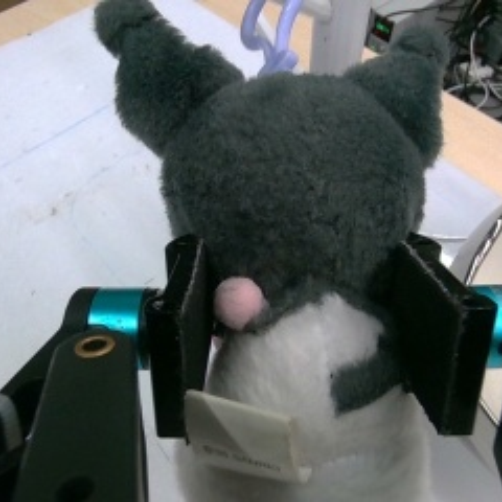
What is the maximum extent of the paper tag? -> 1.9 cm.
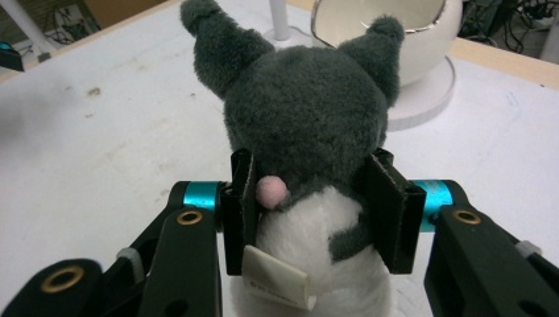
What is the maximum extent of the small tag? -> 2.1 cm.
